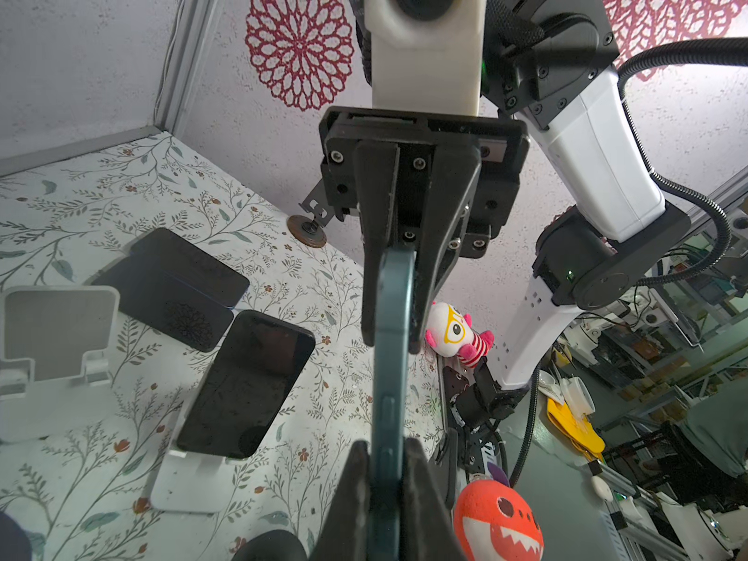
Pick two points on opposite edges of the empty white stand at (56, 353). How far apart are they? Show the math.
Physical span ≈ 12.6 cm
Endpoints: (52, 434), (60, 286)
Span in pixels = √((60 − 52)² + (434 − 286)²) = 148 px
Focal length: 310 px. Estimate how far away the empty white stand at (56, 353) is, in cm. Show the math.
Depth = focal length × physical span ÷ span in pixels = 310 × 12.6 ÷ 148 = 26.4 cm
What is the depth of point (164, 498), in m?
0.280
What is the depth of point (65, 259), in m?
0.363
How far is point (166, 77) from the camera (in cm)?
61.0
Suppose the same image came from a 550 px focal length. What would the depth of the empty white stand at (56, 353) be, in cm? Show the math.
Depth = focal length × physical span ÷ span in pixels = 550 × 12.6 ÷ 148 = 46.8 cm
